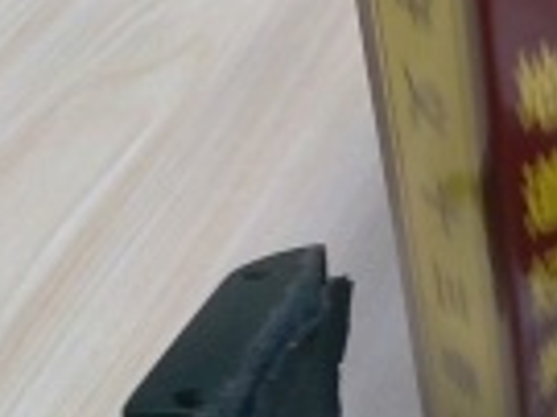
(1) Which object, the spot at pixel x=249, y=134 or the spot at pixel x=80, y=410, has more distance to the camera?
a: the spot at pixel x=80, y=410 b: the spot at pixel x=249, y=134
Solution: b
(2) Which object, the spot at pixel x=311, y=336 or the spot at pixel x=257, y=191, has more distance to the camera?
a: the spot at pixel x=311, y=336 b: the spot at pixel x=257, y=191
Solution: b
(3) Which object, the spot at pixel x=427, y=109 or the spot at pixel x=129, y=336, has more distance to the camera?
a: the spot at pixel x=129, y=336 b: the spot at pixel x=427, y=109
Solution: a
(4) Has the spot at pixel x=488, y=328 got more than 50mm of space between it and the camera?
a: No b: Yes
Solution: b
(5) I need the actual distance from the spot at pixel x=129, y=336 to the spot at pixel x=80, y=410, not the on-screen one.
a: 9mm b: 19mm
Solution: b
(6) How much is the distance from the spot at pixel x=488, y=328 to the spot at pixel x=311, y=336?
a: 15mm b: 29mm
Solution: b
(7) How much distance lies between the spot at pixel x=427, y=109 and the spot at pixel x=249, y=134, point to point?
a: 215mm b: 148mm c: 456mm d: 313mm
Solution: b
